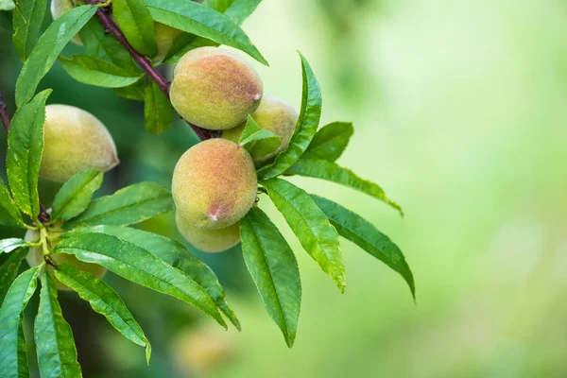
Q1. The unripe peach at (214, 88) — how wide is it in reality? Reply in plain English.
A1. 4.2 centimeters wide.

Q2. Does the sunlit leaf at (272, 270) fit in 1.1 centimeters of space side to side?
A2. no

